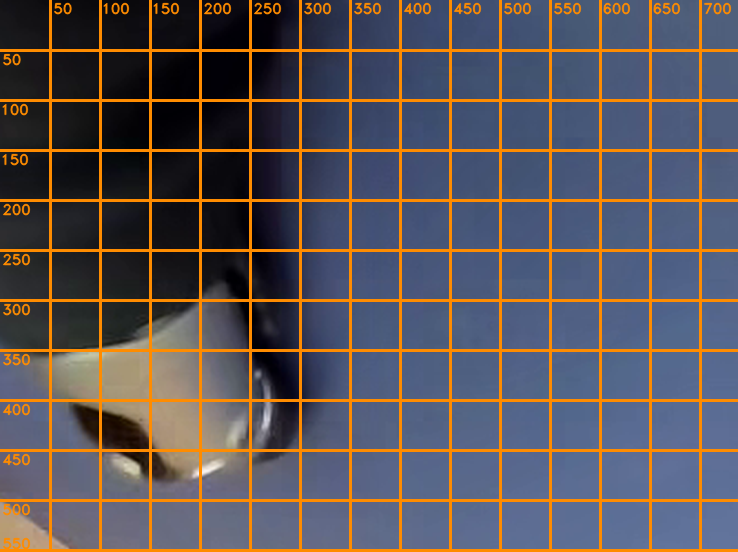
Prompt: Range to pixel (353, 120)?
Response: about 7.9 cm

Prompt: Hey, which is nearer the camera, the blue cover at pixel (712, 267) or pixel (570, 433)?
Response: the blue cover at pixel (712, 267)

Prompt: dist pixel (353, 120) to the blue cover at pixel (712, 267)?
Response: about 4.3 cm

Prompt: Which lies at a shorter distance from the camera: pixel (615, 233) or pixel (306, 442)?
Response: pixel (615, 233)

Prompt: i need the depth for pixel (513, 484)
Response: about 9.9 cm

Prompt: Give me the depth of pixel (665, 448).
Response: about 8.0 cm

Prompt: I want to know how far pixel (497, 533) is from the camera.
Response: about 10.7 cm

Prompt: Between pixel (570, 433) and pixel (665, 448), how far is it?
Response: about 1.2 cm

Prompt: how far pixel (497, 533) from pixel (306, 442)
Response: about 3.8 cm

